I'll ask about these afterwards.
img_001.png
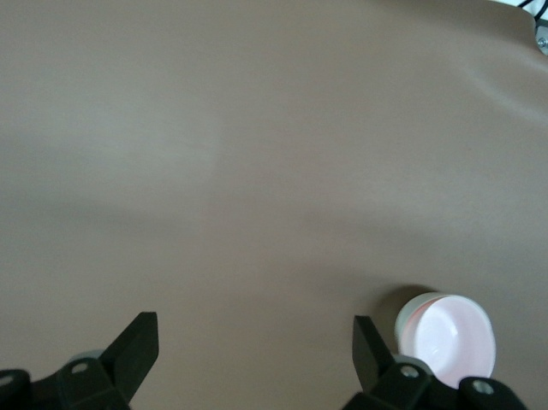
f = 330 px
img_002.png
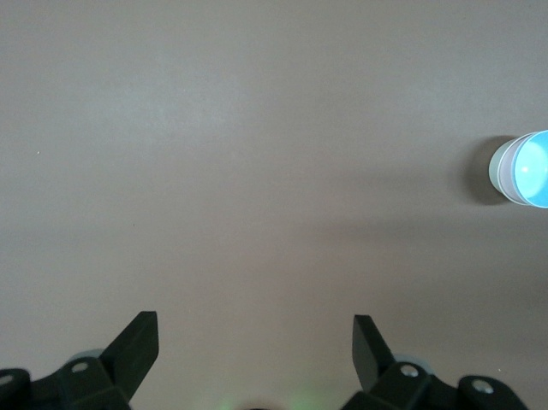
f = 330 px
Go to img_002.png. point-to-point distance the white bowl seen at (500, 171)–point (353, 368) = 444 millimetres
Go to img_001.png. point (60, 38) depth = 428 millimetres
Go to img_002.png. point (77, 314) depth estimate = 645 millimetres
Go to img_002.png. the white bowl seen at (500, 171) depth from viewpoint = 526 millimetres
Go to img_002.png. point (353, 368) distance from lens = 647 millimetres
